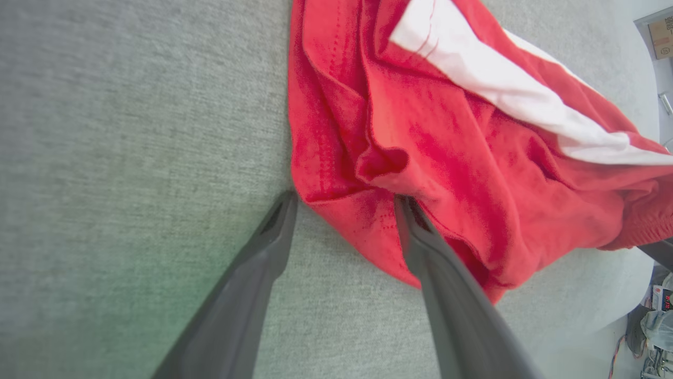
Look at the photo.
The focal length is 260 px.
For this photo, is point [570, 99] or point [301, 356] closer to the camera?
Point [301, 356].
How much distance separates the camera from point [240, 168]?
The camera is 9.2 cm from point [240, 168].
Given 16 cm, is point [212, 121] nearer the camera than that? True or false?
true
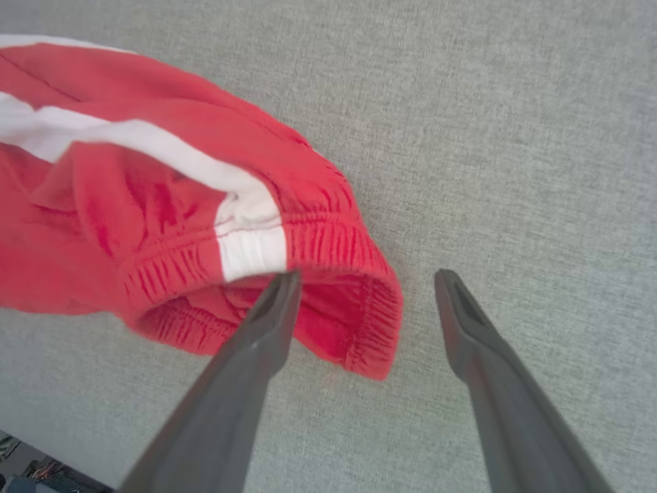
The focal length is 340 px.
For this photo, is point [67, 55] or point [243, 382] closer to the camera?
Point [243, 382].
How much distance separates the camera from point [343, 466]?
The camera is 14.5 cm from point [343, 466].
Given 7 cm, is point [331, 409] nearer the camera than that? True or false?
false
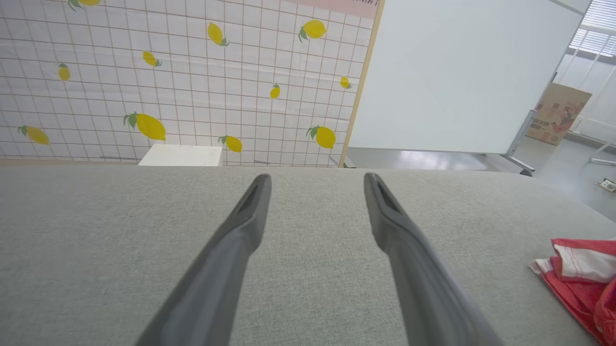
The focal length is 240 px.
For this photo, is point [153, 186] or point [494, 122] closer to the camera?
Point [153, 186].
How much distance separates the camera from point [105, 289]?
The camera is 16.5 cm from point [105, 289].
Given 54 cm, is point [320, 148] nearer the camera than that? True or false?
false
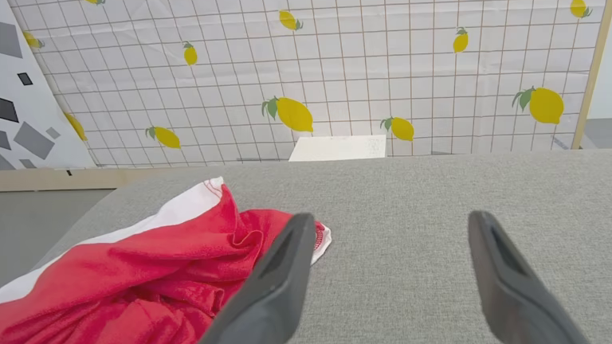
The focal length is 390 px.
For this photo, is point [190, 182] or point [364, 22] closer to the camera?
Point [190, 182].
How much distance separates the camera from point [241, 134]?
The camera is 101.4 cm from point [241, 134].
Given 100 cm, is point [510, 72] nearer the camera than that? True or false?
true
